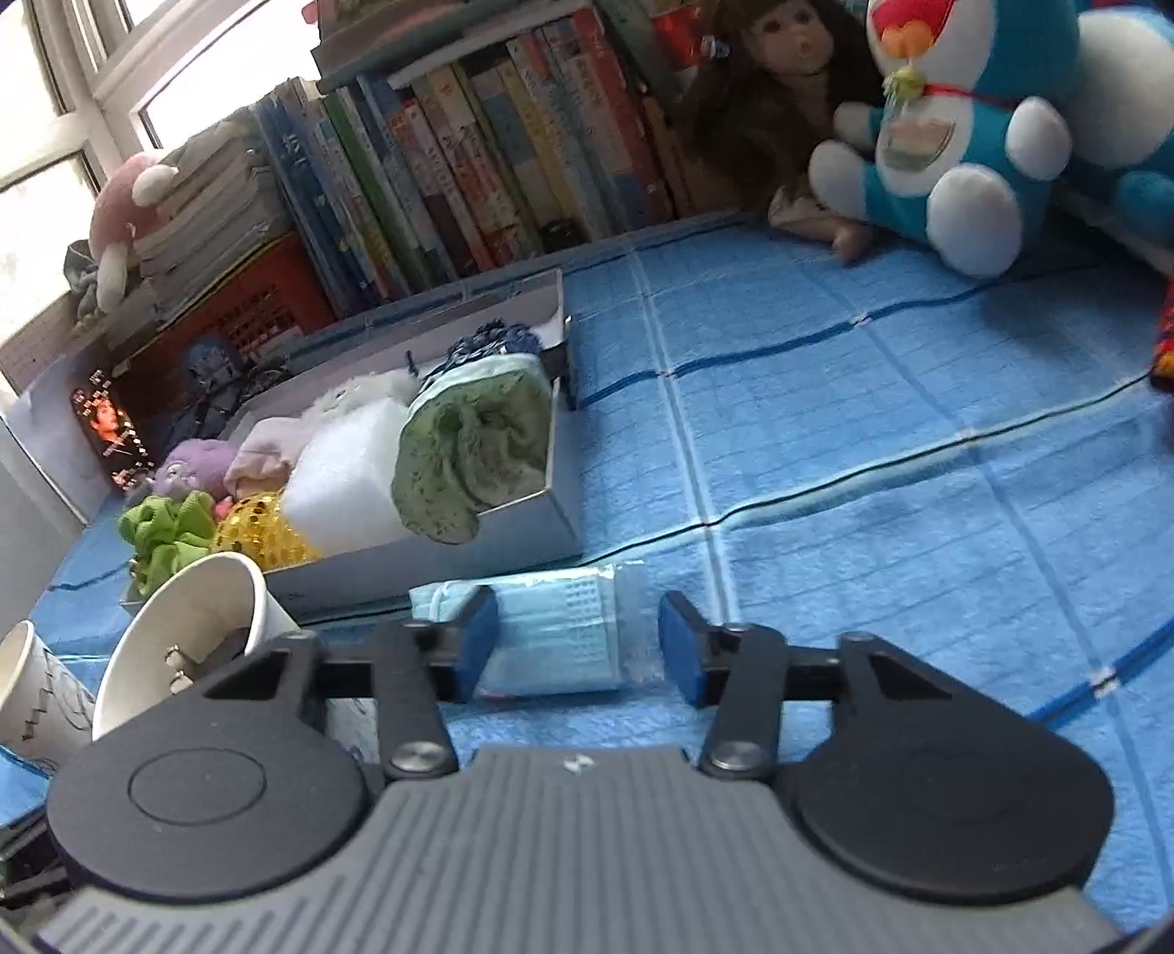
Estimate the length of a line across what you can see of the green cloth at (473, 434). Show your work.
Real size ~ 6.8 cm
Edge pixels: (463, 542), (480, 359)
Size in pixels = sqrt((480 - 463)**2 + (542 - 359)**2) = 184 px
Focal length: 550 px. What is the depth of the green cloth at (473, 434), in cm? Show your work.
Depth = focal length * real size / size in pixels = 550 * 6.8 / 184 = 20.3 cm
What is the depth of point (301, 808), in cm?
4.3
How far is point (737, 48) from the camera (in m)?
0.311
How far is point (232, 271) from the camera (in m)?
0.453
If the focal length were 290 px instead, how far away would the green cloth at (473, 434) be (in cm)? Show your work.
Depth = focal length * real size / size in pixels = 290 * 6.8 / 184 = 10.7 cm
